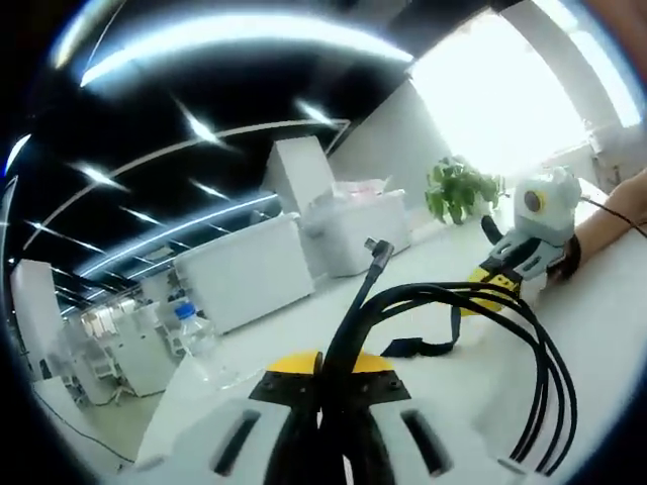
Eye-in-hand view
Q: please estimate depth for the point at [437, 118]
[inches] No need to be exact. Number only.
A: 83
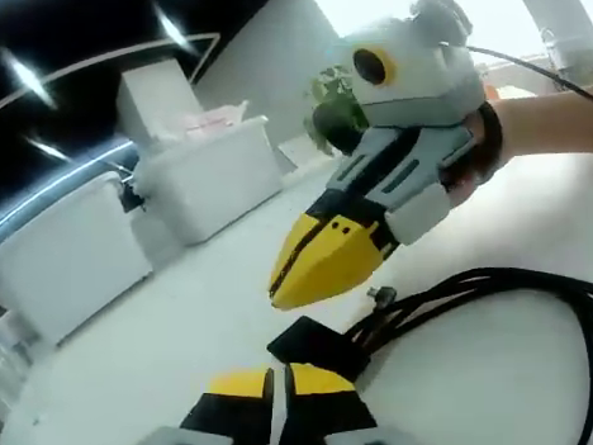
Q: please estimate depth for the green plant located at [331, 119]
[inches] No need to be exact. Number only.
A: 8
